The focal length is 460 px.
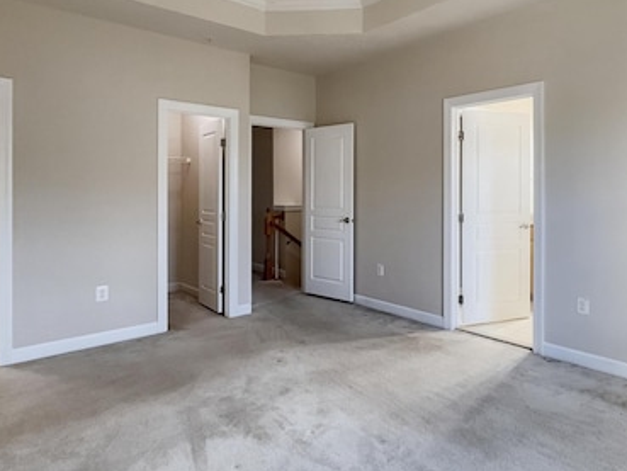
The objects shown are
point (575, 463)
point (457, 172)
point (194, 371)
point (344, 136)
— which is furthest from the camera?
point (344, 136)

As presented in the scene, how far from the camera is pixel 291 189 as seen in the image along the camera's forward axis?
7660mm

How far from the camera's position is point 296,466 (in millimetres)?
2243

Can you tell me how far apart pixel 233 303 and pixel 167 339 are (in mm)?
830

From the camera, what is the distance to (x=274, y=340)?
4130 mm

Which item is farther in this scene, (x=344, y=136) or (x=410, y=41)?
(x=344, y=136)

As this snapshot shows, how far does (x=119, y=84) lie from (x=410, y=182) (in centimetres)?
280

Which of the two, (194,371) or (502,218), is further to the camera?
(502,218)

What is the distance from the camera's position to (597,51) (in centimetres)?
299

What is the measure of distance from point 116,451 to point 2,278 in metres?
1.97

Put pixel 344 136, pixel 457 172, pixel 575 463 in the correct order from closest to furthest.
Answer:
pixel 575 463 → pixel 457 172 → pixel 344 136

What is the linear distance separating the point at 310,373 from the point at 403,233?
1926 millimetres

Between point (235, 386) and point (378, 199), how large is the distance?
102 inches

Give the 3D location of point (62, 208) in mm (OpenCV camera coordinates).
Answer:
(-1965, -235, 3934)

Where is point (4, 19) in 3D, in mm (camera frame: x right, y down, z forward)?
(-2243, -1606, 3597)

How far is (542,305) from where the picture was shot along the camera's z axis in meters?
3.49

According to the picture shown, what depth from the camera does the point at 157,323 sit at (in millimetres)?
4449

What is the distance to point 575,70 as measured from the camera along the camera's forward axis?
3.13 m

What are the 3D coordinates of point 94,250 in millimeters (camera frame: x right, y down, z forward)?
(-1794, 109, 4120)

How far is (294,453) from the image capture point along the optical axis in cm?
236

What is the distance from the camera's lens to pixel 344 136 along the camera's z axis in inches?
208

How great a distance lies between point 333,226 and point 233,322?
1609mm

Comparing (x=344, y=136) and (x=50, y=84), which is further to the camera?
(x=344, y=136)
